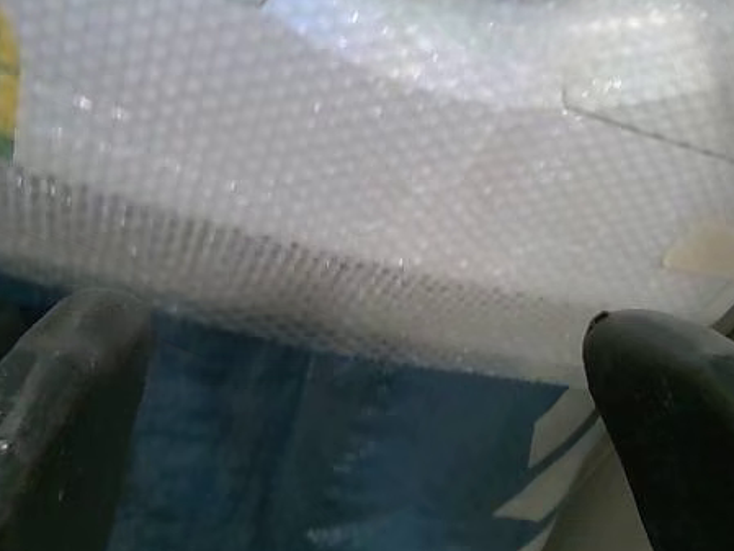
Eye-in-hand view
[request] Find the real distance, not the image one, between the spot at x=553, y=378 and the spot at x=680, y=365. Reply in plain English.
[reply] ~38.5 cm
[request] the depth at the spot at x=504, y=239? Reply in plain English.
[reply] Maybe 36.5 cm.
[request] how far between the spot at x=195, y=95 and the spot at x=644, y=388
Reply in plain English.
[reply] Best guess: 24.2 cm.
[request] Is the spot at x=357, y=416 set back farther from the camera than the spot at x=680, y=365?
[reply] yes
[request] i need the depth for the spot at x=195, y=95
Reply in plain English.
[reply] I'd say 28.2 cm.
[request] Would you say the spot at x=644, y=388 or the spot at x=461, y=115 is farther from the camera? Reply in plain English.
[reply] Probably the spot at x=461, y=115.
